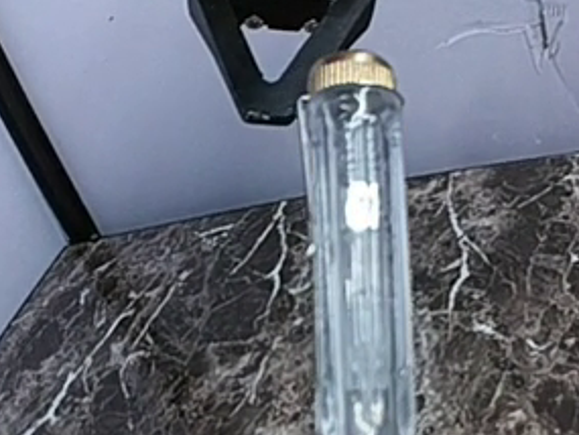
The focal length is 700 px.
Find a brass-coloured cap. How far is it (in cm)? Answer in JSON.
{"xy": [346, 66], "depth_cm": 9.5}
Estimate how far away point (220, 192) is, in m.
0.805
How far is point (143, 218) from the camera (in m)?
0.850
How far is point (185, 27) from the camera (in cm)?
67.6
